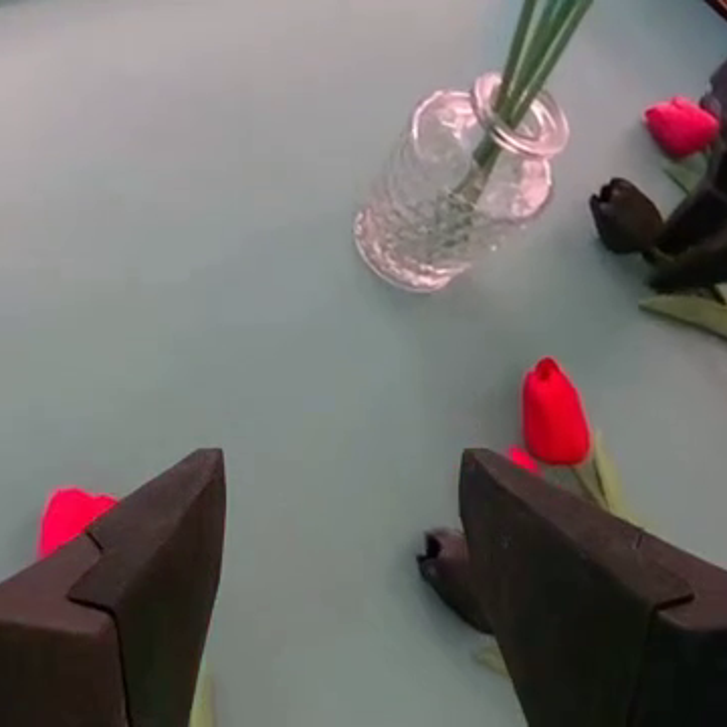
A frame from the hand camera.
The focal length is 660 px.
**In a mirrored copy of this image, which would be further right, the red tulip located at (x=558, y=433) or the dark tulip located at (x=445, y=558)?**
The dark tulip.

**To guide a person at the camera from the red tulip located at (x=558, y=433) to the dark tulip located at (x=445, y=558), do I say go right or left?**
Left.

